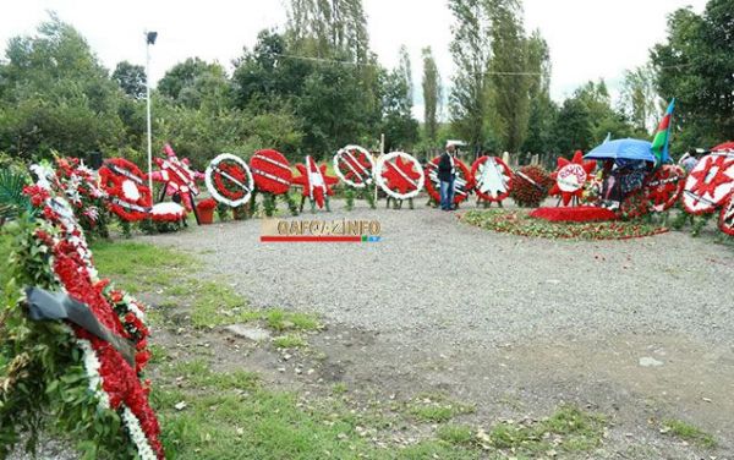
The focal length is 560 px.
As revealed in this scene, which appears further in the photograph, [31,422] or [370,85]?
[370,85]

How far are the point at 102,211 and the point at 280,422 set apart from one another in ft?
23.3

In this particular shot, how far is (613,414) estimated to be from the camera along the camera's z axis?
3881 mm

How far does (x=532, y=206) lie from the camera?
49.8 ft

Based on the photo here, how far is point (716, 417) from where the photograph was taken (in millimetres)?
3844

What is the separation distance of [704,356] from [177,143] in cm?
1781

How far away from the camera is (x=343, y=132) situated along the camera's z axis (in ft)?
85.2

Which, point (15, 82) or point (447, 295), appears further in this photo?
point (15, 82)

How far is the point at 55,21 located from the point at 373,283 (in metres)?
37.4

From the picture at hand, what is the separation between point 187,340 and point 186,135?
16.3m

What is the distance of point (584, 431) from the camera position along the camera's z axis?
3.65 meters

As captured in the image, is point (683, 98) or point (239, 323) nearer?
point (239, 323)

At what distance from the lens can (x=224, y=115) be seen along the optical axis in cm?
2278

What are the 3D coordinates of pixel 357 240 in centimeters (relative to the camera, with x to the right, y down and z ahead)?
(-17, 19, 1022)

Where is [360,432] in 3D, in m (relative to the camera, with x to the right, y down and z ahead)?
(-0.04, 1.32, 3.61)

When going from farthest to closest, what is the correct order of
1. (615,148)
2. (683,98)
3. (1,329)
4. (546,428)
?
1. (683,98)
2. (615,148)
3. (546,428)
4. (1,329)

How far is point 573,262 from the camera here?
27.9 ft

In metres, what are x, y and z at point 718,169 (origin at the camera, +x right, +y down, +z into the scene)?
(6.49, -1.12, 10.27)

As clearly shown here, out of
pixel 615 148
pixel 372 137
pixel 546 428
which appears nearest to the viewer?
pixel 546 428

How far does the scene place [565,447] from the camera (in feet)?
11.4

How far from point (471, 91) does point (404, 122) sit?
5657mm

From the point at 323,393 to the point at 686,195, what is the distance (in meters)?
9.38

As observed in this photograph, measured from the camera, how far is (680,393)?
4.20 meters
